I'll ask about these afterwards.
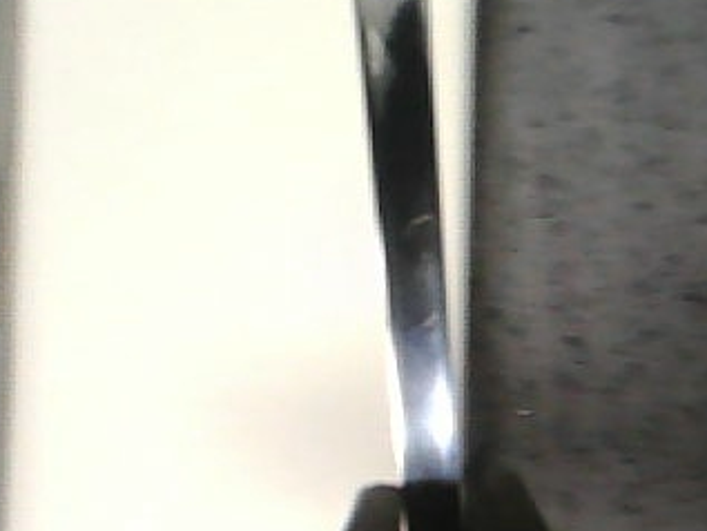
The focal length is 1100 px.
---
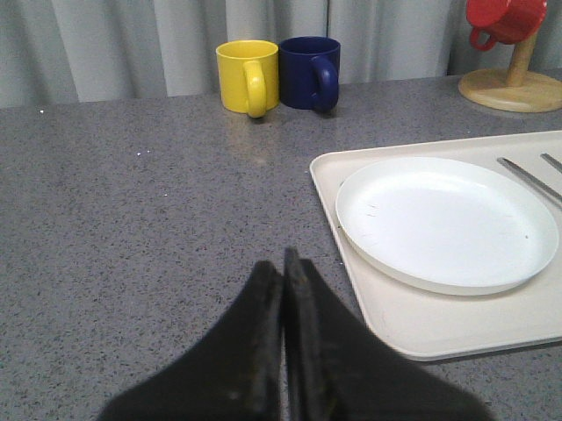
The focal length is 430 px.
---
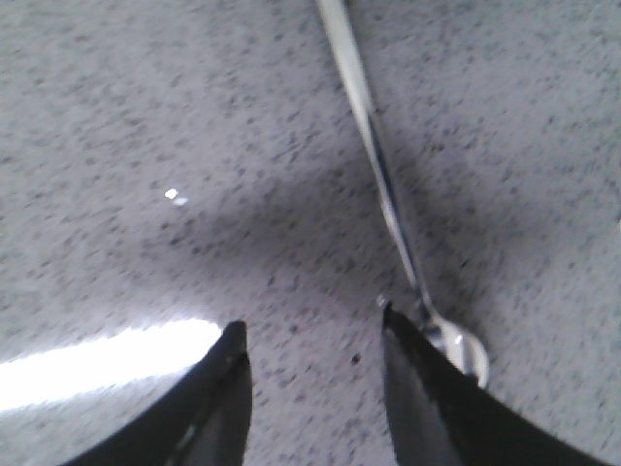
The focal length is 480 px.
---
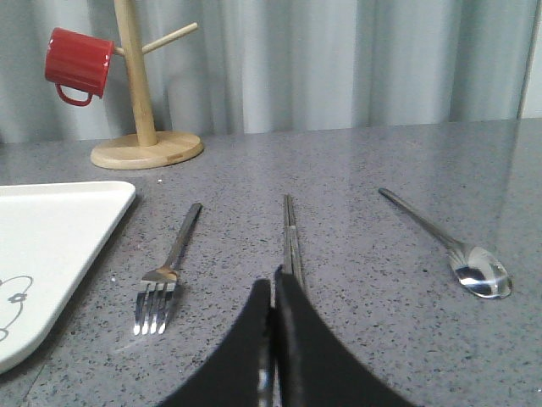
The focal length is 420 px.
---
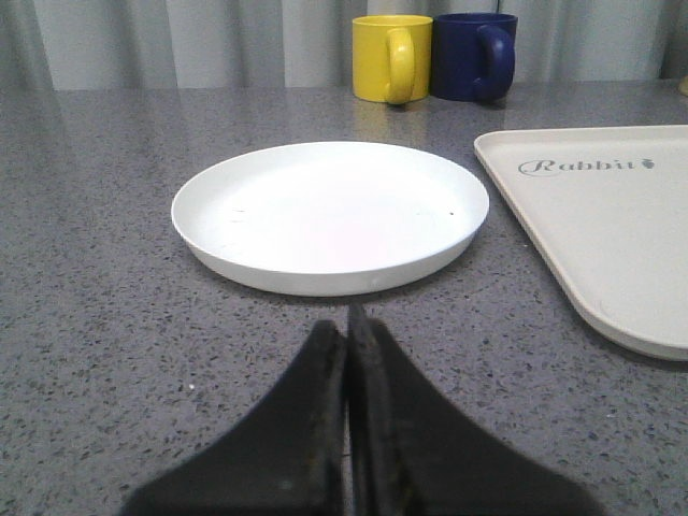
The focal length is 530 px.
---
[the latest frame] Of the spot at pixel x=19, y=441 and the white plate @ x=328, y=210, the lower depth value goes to the spot at pixel x=19, y=441.
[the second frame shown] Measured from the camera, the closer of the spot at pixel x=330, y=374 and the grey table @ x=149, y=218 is the spot at pixel x=330, y=374.
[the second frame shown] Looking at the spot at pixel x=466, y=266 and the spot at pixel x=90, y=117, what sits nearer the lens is the spot at pixel x=466, y=266.
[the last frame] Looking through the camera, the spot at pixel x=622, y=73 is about 0.643 m away.
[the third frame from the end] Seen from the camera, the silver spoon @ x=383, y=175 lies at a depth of 0.186 m.
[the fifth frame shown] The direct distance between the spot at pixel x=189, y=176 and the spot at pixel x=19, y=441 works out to 0.248 m.
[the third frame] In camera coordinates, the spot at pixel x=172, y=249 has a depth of 0.180 m.
